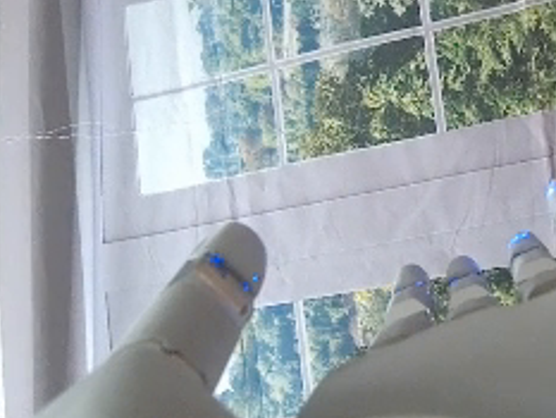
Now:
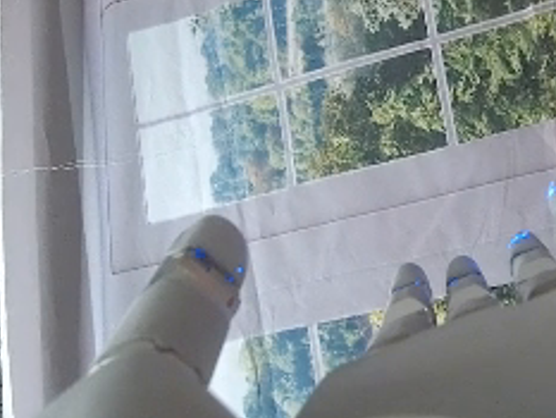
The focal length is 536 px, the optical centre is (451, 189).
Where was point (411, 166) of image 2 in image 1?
[400, 150]
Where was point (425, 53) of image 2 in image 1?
[418, 40]
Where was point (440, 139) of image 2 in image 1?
[429, 125]
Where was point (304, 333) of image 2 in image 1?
[289, 309]
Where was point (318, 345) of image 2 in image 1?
[303, 320]
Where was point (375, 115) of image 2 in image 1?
[366, 99]
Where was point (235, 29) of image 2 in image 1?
[231, 8]
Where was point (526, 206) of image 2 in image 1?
[510, 195]
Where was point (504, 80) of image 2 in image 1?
[494, 70]
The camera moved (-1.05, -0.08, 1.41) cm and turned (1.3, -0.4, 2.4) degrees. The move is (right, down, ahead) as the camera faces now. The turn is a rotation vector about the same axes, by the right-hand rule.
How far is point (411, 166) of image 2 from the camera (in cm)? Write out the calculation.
Same point in image 1: (400, 150)
Lens distortion: small
Corrected for the turn = (400, 150) rotated by (-1.3, 0.4, -2.4) degrees = (403, 164)
Shift in x = 403 - 411 = -8 px, too small to triangulate
Depth by eye ≈ 60.1 cm
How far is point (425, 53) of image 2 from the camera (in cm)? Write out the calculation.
Same point in image 1: (418, 40)
Lens distortion: small, but non-square pixels can throw off triangulation
Depth by eye ≈ 61.1 cm
